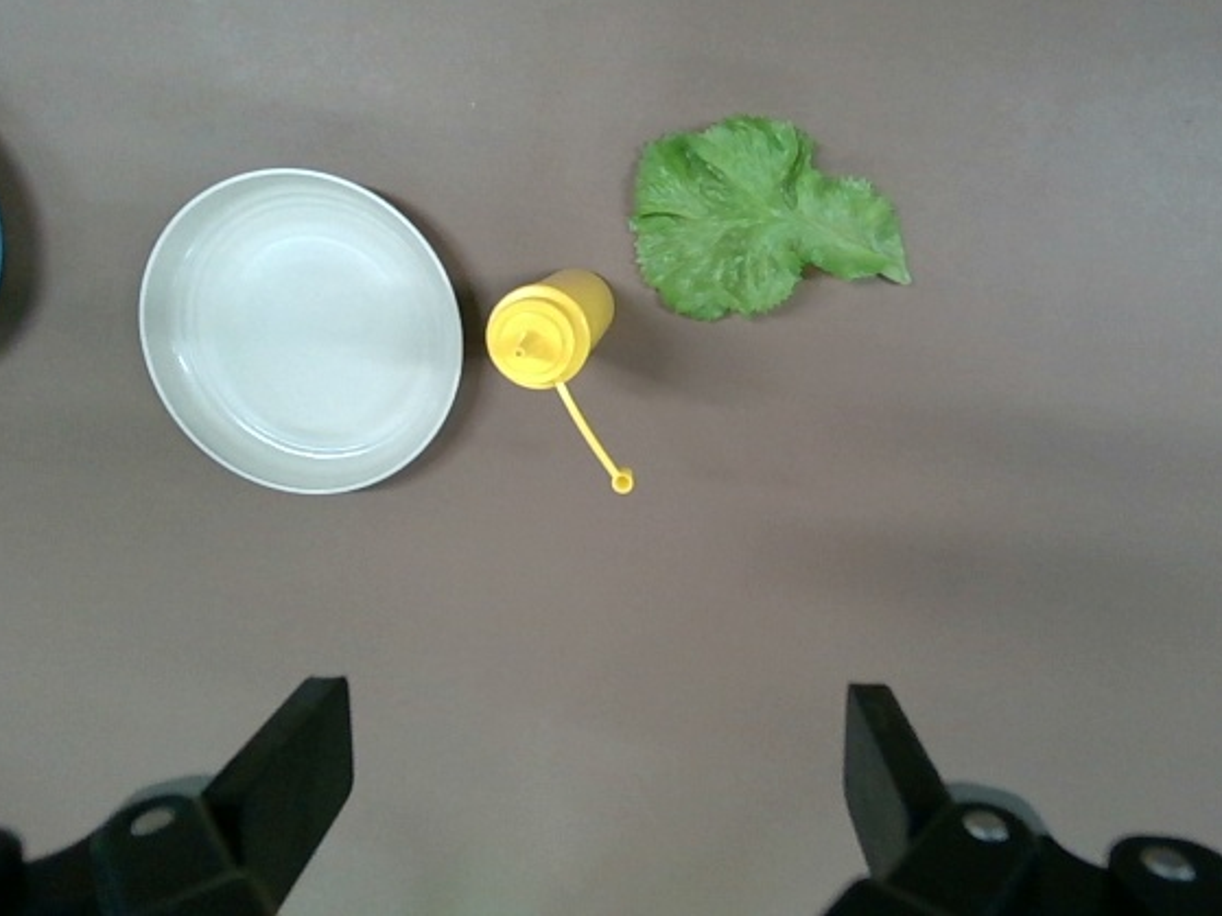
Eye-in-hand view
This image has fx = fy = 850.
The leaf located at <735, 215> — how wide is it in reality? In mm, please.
about 141 millimetres
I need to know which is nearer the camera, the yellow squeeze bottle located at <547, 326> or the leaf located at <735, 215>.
the yellow squeeze bottle
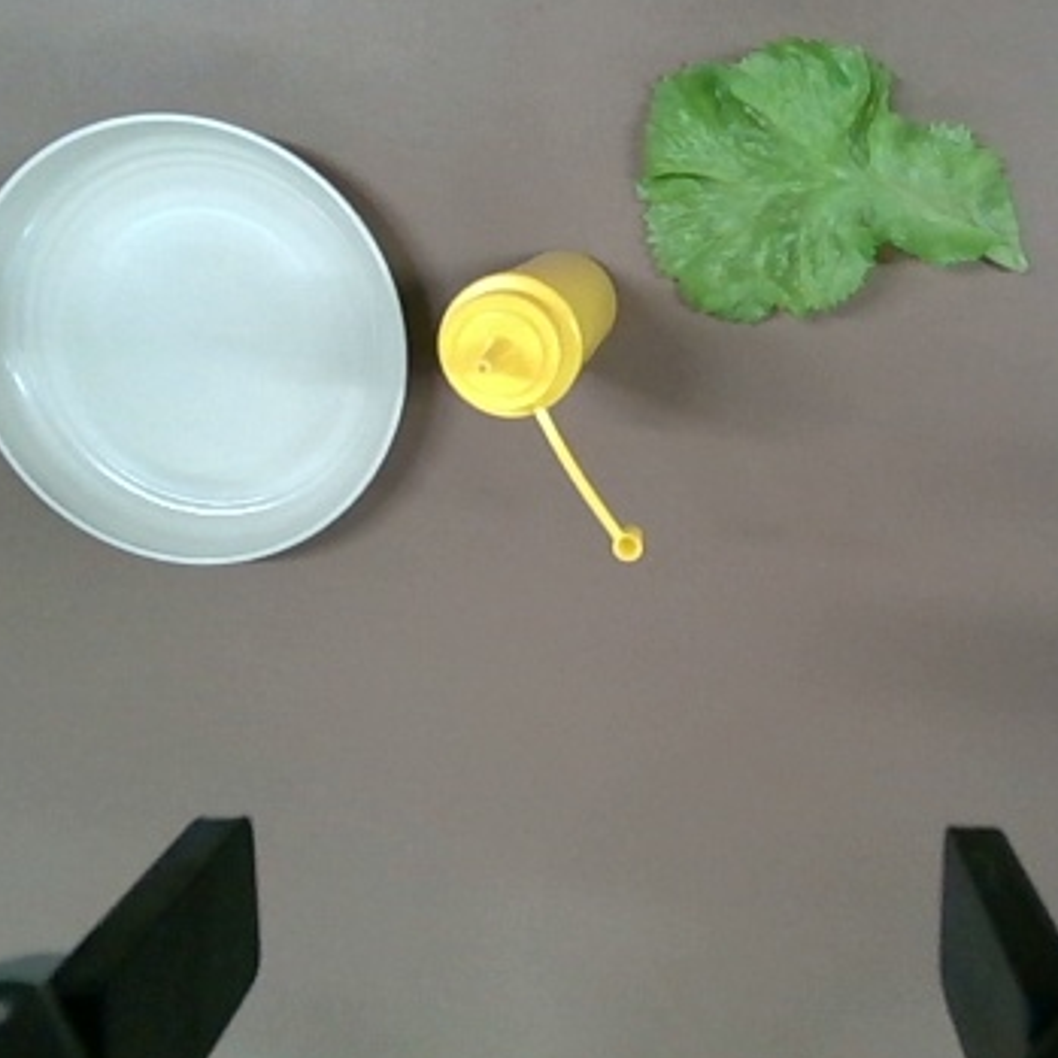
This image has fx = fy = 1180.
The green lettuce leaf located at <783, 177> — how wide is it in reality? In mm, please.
about 141 millimetres
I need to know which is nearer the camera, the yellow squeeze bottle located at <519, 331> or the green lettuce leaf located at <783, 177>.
the yellow squeeze bottle
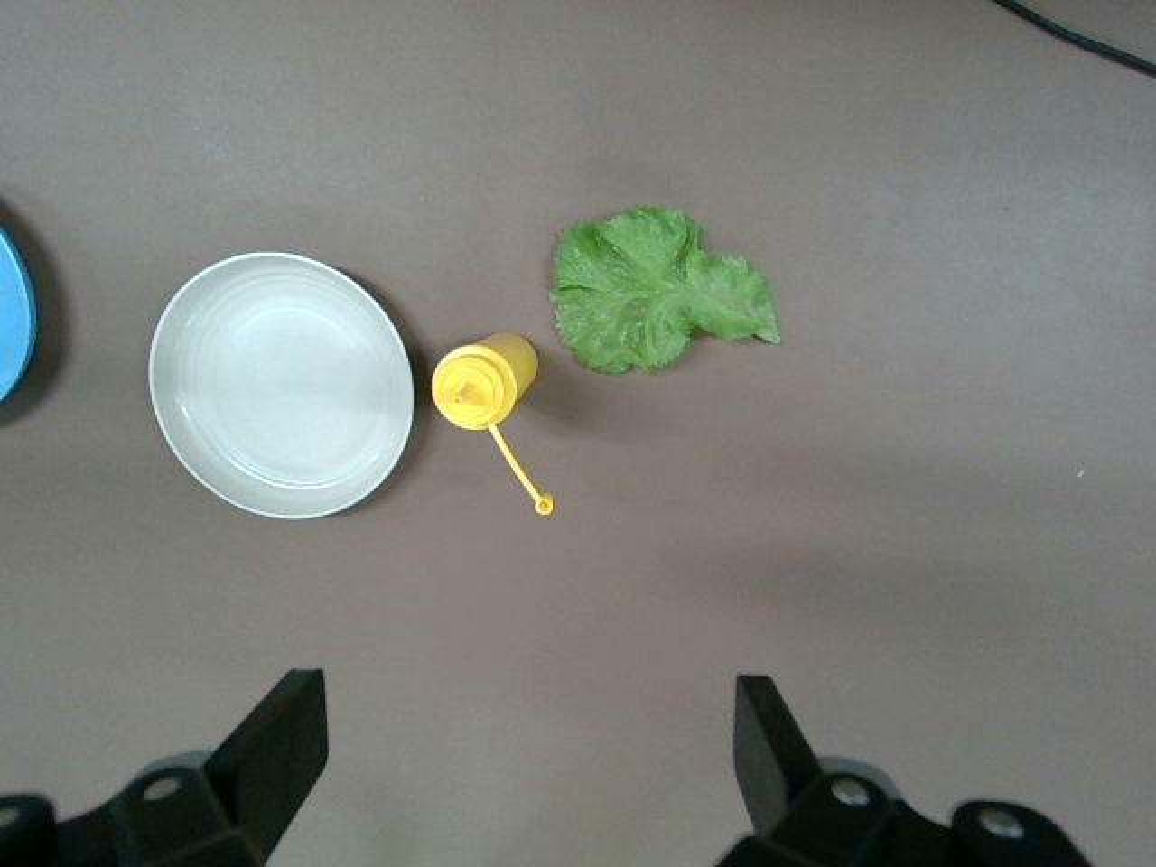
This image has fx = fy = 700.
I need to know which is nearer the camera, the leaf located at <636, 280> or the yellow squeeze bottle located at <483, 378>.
the yellow squeeze bottle
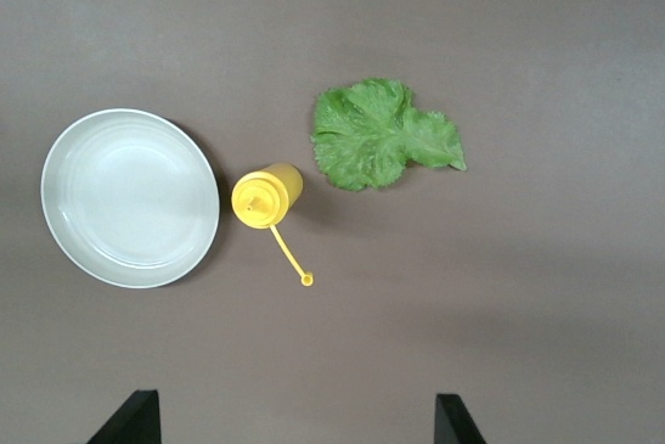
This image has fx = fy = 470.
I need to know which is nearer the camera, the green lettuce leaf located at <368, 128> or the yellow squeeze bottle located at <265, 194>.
the yellow squeeze bottle
